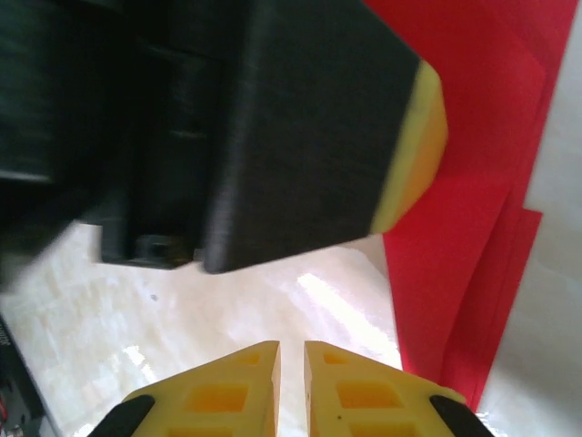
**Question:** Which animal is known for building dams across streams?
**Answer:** The beaver

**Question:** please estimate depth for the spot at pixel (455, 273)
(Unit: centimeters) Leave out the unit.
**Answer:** 10.3

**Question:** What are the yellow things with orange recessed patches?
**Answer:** Gripper fingers

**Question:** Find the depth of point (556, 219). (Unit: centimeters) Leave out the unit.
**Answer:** 8.9

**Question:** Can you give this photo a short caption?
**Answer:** Robot gripper above folded red material

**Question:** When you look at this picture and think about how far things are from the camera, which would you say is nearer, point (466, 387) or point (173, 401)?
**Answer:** point (173, 401)

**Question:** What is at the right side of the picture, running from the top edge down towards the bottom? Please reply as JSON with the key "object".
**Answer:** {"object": "folded red material"}

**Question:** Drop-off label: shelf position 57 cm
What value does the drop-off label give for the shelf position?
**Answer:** 57 cm

